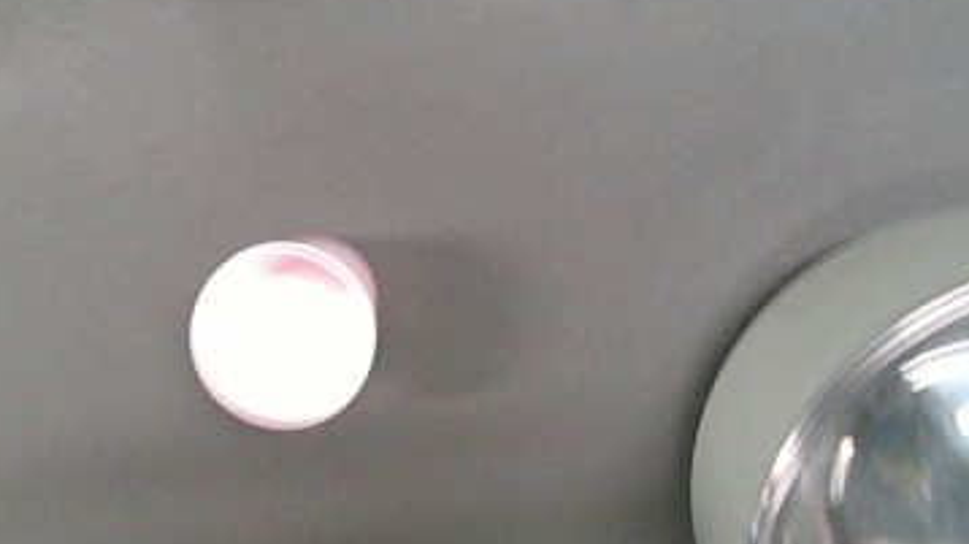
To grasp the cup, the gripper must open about 8.2 cm.
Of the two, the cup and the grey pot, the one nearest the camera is the grey pot.
